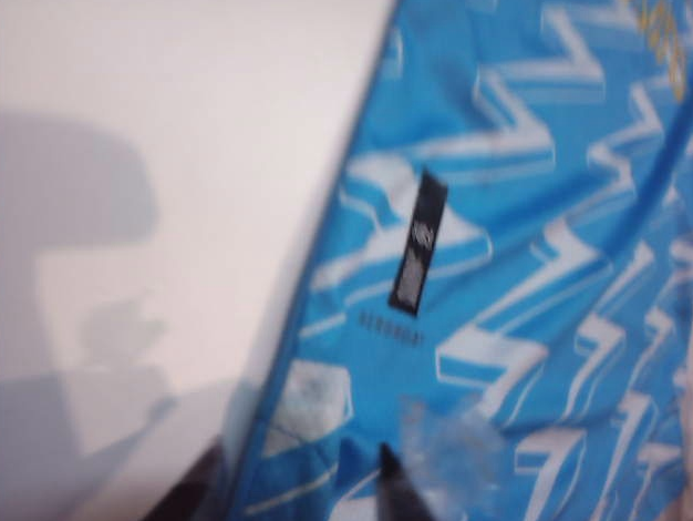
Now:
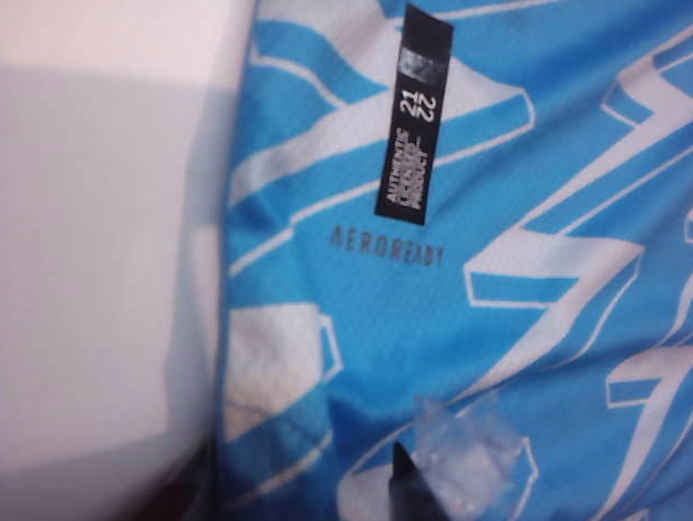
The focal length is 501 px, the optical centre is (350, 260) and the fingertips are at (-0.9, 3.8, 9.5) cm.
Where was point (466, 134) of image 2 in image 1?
[449, 258]
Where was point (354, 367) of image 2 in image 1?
[360, 416]
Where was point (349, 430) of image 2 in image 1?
[347, 466]
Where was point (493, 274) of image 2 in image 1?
[453, 358]
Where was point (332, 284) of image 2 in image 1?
[355, 352]
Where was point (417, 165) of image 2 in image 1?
[417, 276]
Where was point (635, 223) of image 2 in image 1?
[546, 332]
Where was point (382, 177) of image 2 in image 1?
[395, 281]
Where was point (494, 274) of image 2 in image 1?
[454, 358]
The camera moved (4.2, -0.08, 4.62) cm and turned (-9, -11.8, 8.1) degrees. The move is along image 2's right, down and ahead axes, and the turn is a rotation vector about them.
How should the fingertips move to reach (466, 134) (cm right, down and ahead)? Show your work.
Match in image 1: (449, 258)
Lens distortion: small
Corrected for the turn = (449, 258) rotated by (9, 11.8, -8.1) degrees = (558, 153)
Disparity in x = 558 - 466 = 92 px
Pixels from centre = 558 - 350 = 208 px
Depth = (focal length × move right - pixels from centre × move ahead) / disparity = (501 × 4.2 - 208 × 4.62) / 92 = (2104.2 - 960.96) / 92 = 1143.24 / 92 = 12.4 cm
Right of the camera = (x - centre x) × depth / focal length = (466 - 350) × 12.4 / 501 = 2.9 cm
Down from the camera = (y - centre y) × depth / focal length = (134 - 260) × 12.4 / 501 = -3.1 cm
Offset = (right, down, depth) - fingertips = (2.9, -3.1, 12.4) - (-0.9, 3.8, 9.5) = (3.8, -6.9, 2.9) cm
Between the fingers? no
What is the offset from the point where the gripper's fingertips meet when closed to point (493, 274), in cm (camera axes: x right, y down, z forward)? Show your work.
Match in image 1: (453, 358)
Lens distortion: small
Corrected for the turn = (453, 358) rotated by (9, 11.8, -8.1) degrees = (572, 258)
Disparity in x = 572 - 493 = 79 px
Pixels from centre = 572 - 350 = 222 px
Depth = (focal length × move right - pixels from centre × move ahead) / disparity = (501 × 4.2 - 222 × 4.62) / 79 = (2104.2 - 1025.64) / 79 = 1078.56 / 79 = 13.7 cm
Right of the camera = (x - centre x) × depth / focal length = (493 - 350) × 13.7 / 501 = 3.9 cm
Down from the camera = (y - centre y) × depth / focal length = (274 - 260) × 13.7 / 501 = 0.4 cm
Offset = (right, down, depth) - fingertips = (3.9, 0.4, 13.7) - (-0.9, 3.8, 9.5) = (4.8, -3.4, 4.2) cm
Between the fingers? no
